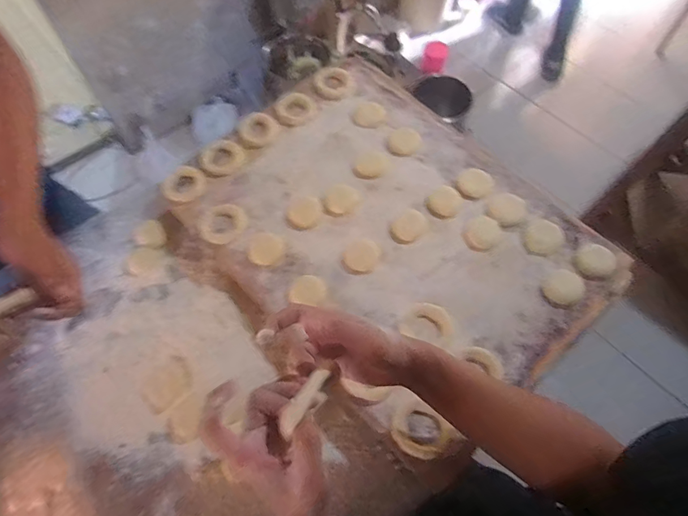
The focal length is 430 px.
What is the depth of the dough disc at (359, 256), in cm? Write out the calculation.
Edge pixels: (342, 256), (380, 256)
Physical span ≈ 5.4 cm
Span in pixels = 380 − 342 = 38 px
Distance from the camera = focal length × physical span ÷ span in pixels = 430 × 5.4 ÷ 38 = 61.1 cm
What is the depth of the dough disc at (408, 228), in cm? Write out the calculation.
Edge pixels: (393, 239), (423, 214)
Physical span ≈ 5.7 cm
Span in pixels = √((423 − 393)² + (239 − 214)²) = 39 px
Distance from the camera = focal length × physical span ÷ span in pixels = 430 × 5.7 ÷ 39 = 62.8 cm
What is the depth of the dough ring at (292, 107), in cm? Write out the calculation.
Edge pixels: (273, 107), (316, 107)
Physical span ≈ 7.2 cm
Span in pixels = 316 − 273 = 43 px
Distance from the camera = focal length × physical span ÷ span in pixels = 430 × 7.2 ÷ 43 = 72.0 cm
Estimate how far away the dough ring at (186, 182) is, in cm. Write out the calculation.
Edge pixels: (160, 184), (206, 184)
Physical span ≈ 7.0 cm
Span in pixels = 206 − 160 = 46 px
Distance from the camera = focal length × physical span ÷ span in pixels = 430 × 7.0 ÷ 46 = 65.4 cm
